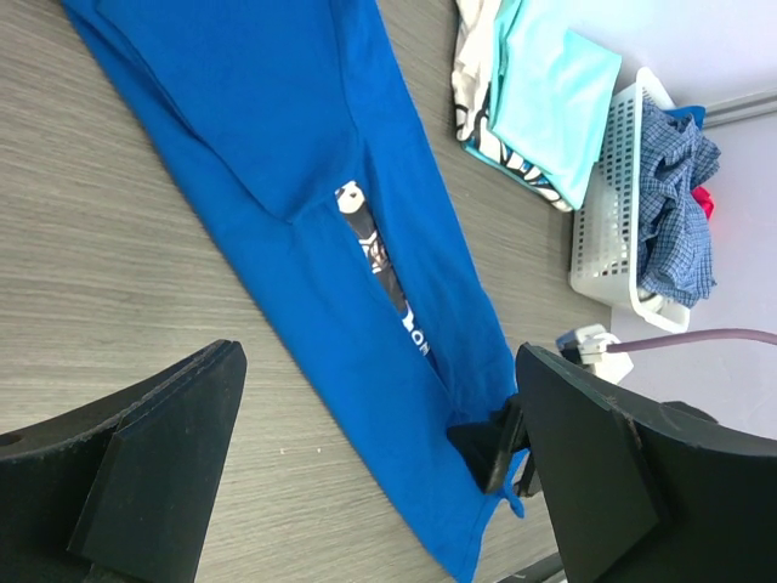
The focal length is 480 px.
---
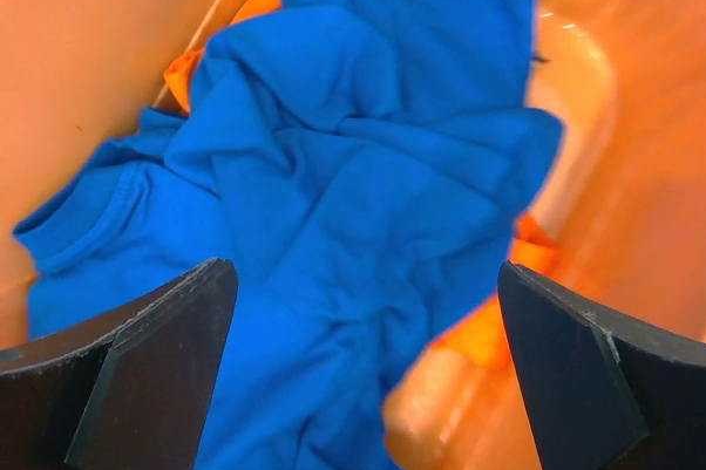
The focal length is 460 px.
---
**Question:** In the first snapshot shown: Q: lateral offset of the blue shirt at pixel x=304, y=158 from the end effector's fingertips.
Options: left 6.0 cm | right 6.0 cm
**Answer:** left 6.0 cm

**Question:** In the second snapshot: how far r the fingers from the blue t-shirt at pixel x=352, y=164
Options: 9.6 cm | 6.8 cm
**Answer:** 9.6 cm

